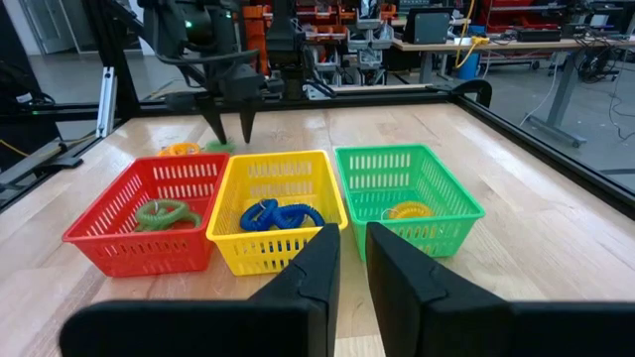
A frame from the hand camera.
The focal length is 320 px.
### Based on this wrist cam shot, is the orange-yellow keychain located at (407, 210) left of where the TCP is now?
No.

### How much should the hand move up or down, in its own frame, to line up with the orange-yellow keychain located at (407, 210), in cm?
8.8 cm down.

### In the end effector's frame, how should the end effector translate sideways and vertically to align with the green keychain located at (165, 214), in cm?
17.3 cm left, then 9.4 cm down.

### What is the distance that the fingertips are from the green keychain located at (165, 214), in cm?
28.3 cm.

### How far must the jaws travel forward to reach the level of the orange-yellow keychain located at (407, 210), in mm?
202 mm.

